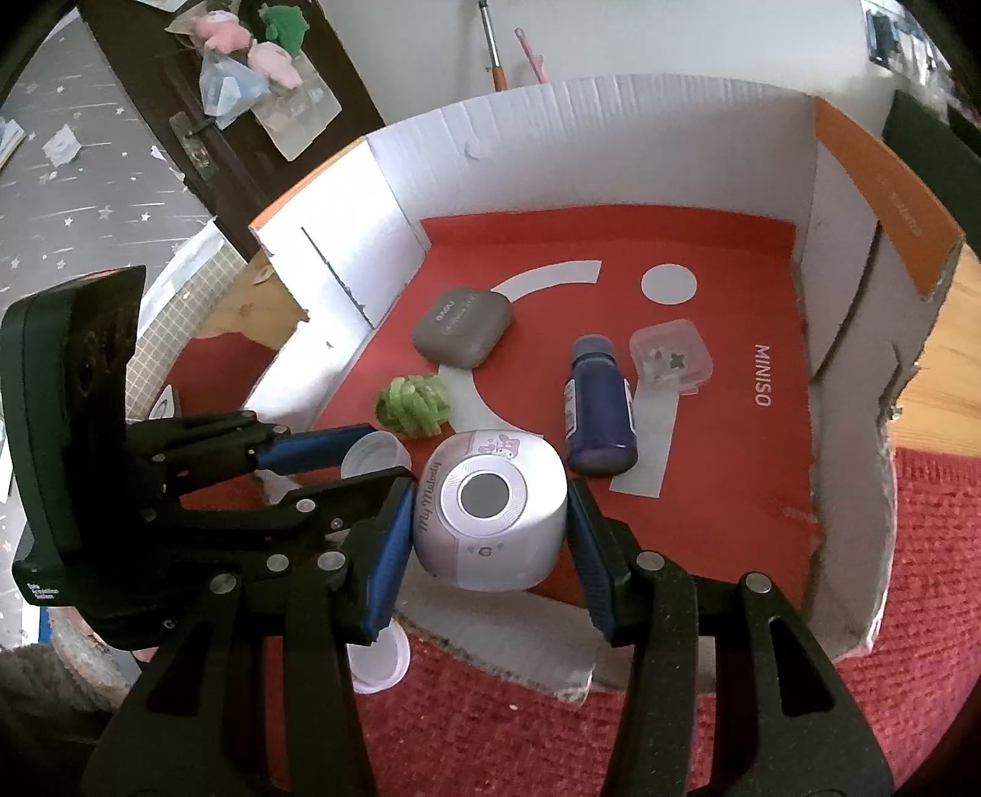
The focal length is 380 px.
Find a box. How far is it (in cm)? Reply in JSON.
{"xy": [631, 162], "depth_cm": 17.0}
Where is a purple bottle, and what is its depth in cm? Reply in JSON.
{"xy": [601, 433], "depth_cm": 12.9}
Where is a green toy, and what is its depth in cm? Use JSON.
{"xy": [414, 405], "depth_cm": 16.8}
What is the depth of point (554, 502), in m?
0.102
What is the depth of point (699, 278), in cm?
18.0
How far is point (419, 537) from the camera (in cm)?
10.3
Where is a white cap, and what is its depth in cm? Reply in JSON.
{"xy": [379, 665], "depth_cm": 12.7}
